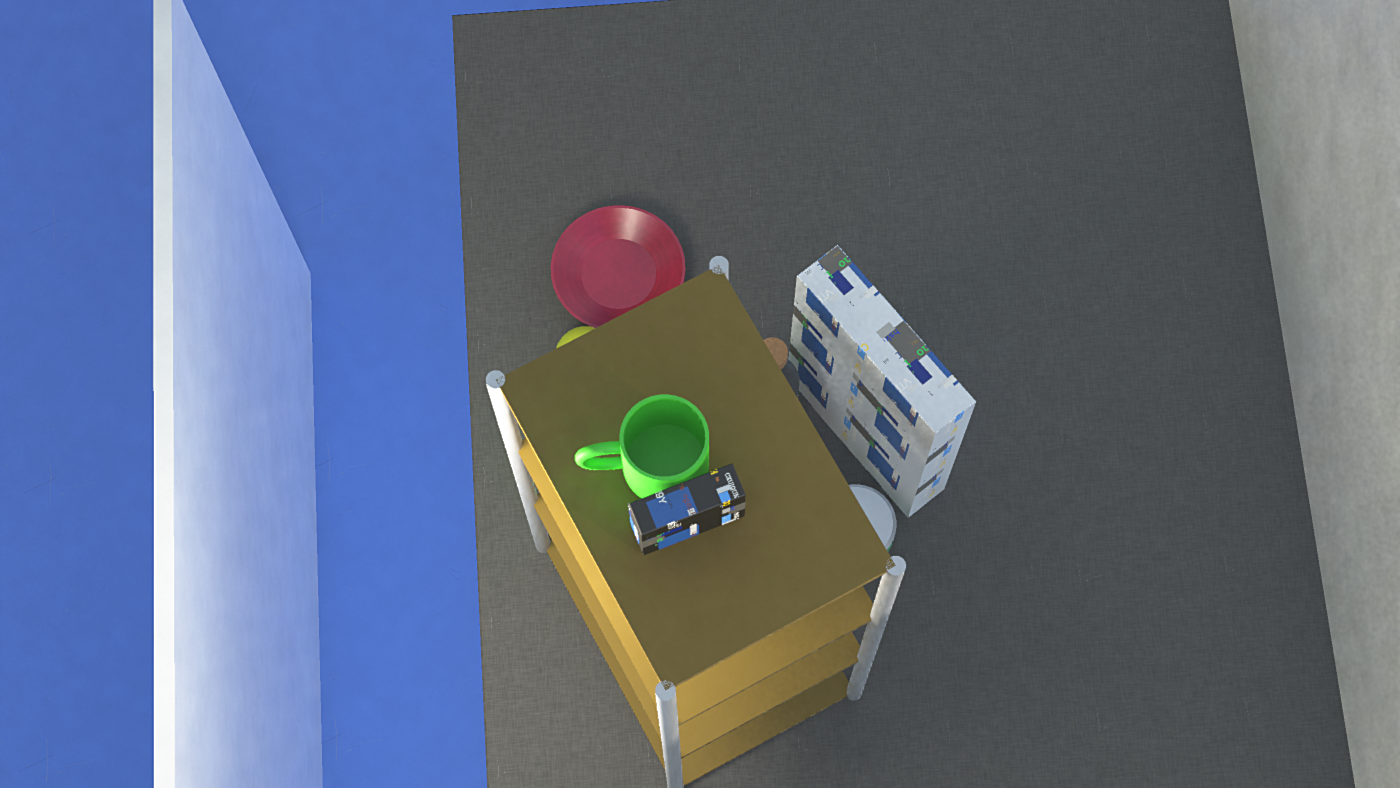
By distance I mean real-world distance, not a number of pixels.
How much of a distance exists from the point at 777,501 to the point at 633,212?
0.74 meters

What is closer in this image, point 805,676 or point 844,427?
point 805,676

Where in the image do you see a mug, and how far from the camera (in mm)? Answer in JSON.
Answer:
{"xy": [655, 445], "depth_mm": 1858}

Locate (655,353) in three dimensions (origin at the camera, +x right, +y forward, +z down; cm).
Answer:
(-3.7, 188.6, -3.3)

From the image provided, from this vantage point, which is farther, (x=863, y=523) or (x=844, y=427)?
(x=844, y=427)

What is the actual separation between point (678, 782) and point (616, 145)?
2.420 feet

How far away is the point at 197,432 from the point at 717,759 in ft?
2.18

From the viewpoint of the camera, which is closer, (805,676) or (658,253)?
(805,676)

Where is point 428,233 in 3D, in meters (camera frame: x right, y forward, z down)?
(-0.403, 3.389, -0.238)

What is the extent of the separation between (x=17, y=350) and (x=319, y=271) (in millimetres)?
452

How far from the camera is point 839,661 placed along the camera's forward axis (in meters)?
2.18

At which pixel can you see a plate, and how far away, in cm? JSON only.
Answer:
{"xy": [614, 263], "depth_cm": 251.2}

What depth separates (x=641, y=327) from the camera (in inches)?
74.53

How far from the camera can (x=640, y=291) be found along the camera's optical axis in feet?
8.21

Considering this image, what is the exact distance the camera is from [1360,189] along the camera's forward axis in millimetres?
2181

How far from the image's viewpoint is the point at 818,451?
1.86 metres

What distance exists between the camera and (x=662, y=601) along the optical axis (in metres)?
1.82

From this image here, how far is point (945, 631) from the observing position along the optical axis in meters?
2.39

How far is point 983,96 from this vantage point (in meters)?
2.58
